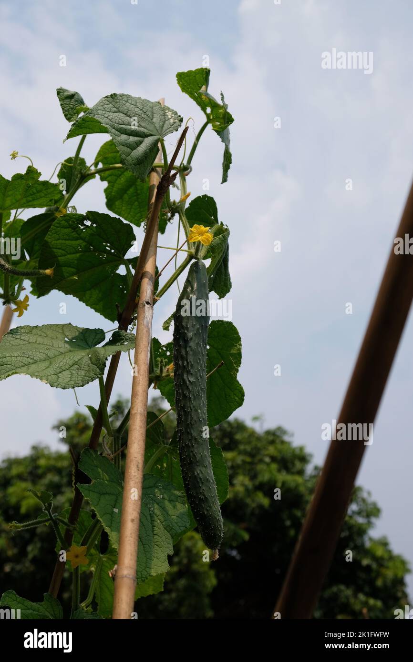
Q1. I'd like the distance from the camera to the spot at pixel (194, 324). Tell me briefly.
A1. Estimated at 1011mm.

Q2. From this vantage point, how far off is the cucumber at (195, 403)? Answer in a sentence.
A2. It's roughly 975mm from the lens.

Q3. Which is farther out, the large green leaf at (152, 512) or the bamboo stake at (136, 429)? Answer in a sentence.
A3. My answer is the large green leaf.

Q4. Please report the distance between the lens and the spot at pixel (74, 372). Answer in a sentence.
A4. It's about 964mm away.

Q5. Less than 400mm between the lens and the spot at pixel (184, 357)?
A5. No.

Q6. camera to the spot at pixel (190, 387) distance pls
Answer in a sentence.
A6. The spot at pixel (190, 387) sits about 980mm away.

